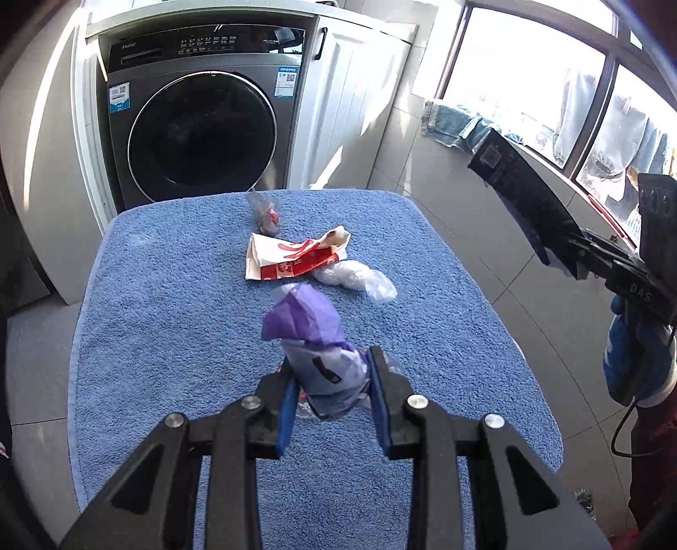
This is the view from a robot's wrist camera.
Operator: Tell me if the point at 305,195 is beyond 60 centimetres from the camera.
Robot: No.
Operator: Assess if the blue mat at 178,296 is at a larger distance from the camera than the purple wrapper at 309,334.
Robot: Yes.
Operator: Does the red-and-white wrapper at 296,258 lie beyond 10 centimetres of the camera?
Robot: Yes.
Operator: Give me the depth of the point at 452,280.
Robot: 38.4 centimetres.
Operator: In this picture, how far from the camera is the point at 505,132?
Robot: 55.5 centimetres.
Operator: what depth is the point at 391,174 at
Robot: 101.7 centimetres.
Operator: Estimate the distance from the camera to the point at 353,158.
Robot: 100.4 centimetres.
